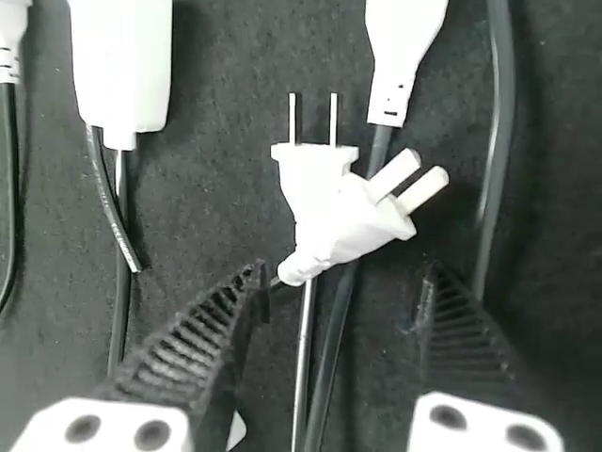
Q1. Which would the camera see as farther away: the point at x=55, y=102 or the point at x=443, y=369?
A1. point at x=55, y=102

Q2. Where along the depth axis is the thin-prong plug at pixel x=315, y=160, counting from the camera, in mm?
A2. 115

Q3. Depth to the point at x=555, y=61, please. [mm]
A3. 98

Q4. Distance of the thick-prong plug at pixel x=390, y=221 from the lens, in mm?
A4. 101

Q5. Which lies at a shorter distance from the camera: the point at x=556, y=261 or the point at x=268, y=108?
A5. point at x=556, y=261

